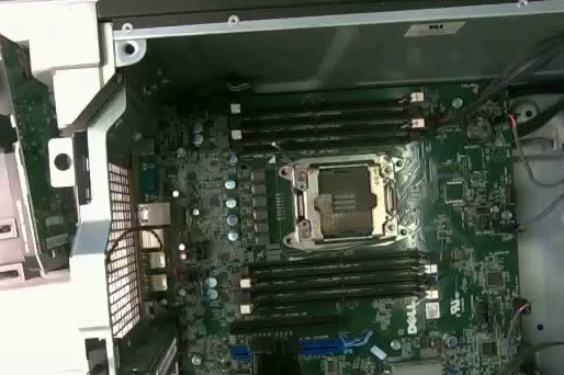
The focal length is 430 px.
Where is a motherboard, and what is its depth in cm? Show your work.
Location: (342, 228)
Edge pixels: (159, 255), (516, 241)
Size in the image = √((516 − 159)² + (255 − 241)²) = 357 px
Actual size ≈ 29.3 cm
Depth = focal length × actual size / size in the image = 430 × 29.3 / 357 = 35.3 cm
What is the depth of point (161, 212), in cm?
32.5
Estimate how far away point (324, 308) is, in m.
0.356
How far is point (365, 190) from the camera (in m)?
0.352
